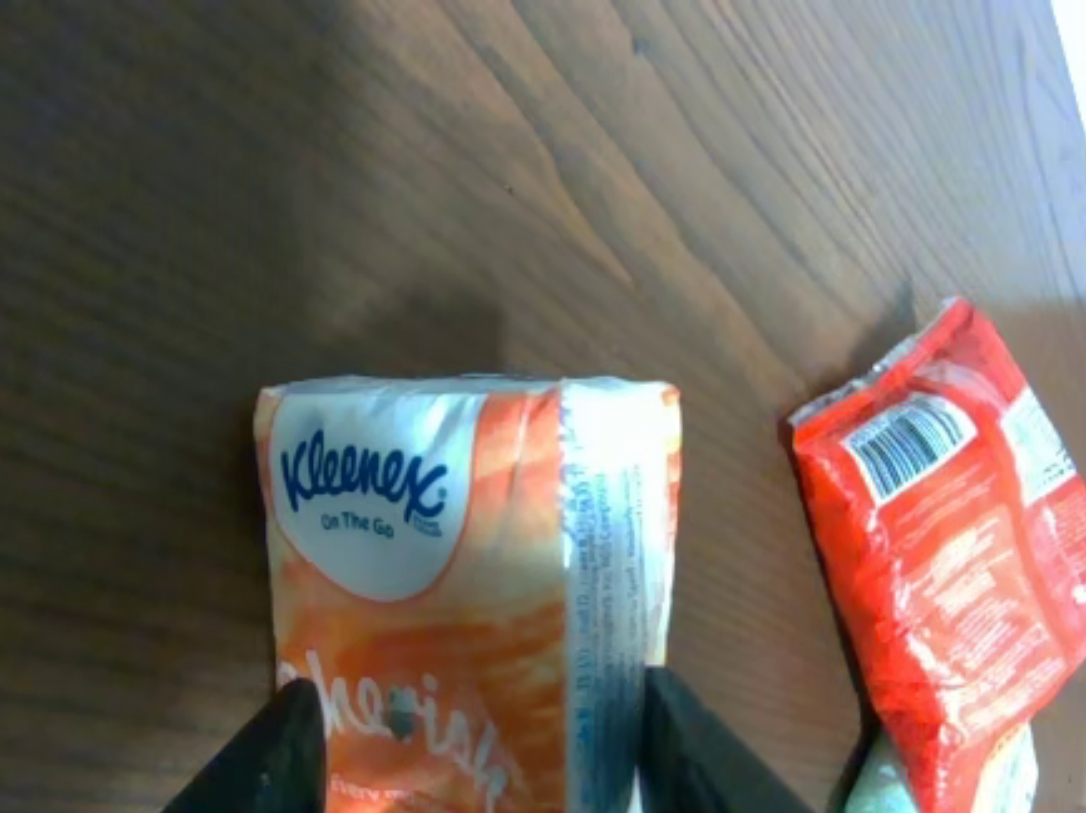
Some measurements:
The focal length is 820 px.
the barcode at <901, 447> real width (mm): 21
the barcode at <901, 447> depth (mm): 231
